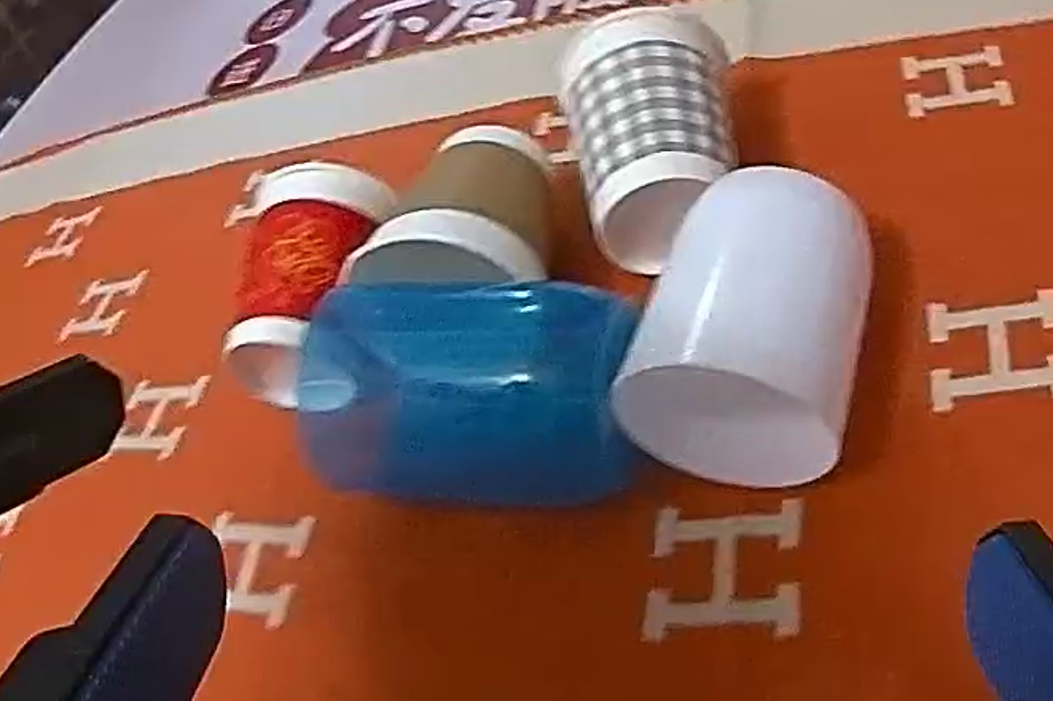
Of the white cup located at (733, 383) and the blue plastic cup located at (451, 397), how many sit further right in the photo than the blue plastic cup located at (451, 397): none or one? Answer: one
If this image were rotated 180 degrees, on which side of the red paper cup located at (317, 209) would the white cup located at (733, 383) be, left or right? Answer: left
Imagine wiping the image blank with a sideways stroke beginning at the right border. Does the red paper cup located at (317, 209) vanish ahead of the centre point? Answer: no
